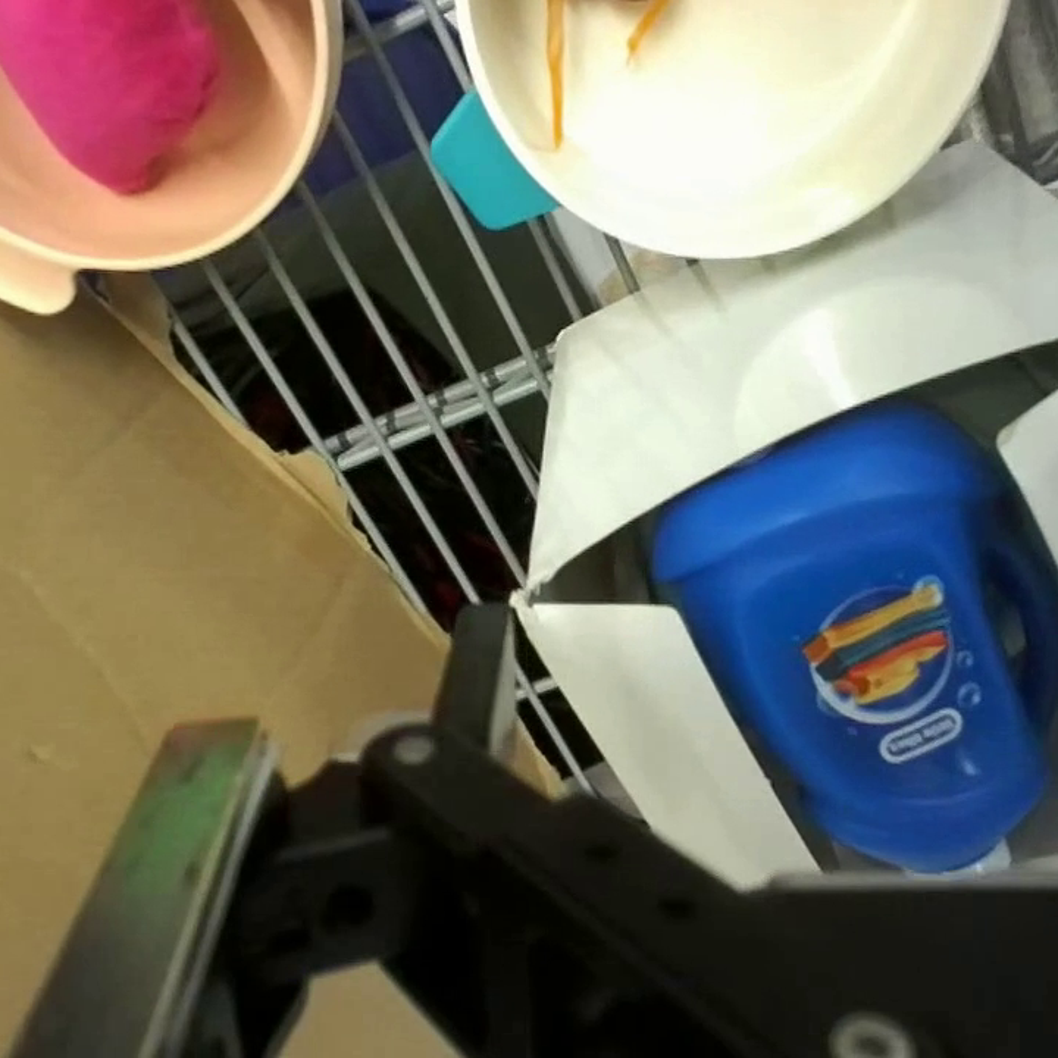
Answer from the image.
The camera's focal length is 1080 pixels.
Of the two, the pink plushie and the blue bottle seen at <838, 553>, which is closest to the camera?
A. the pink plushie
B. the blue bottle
B. the blue bottle
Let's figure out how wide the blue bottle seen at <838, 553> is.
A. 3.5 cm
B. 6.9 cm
B. 6.9 cm
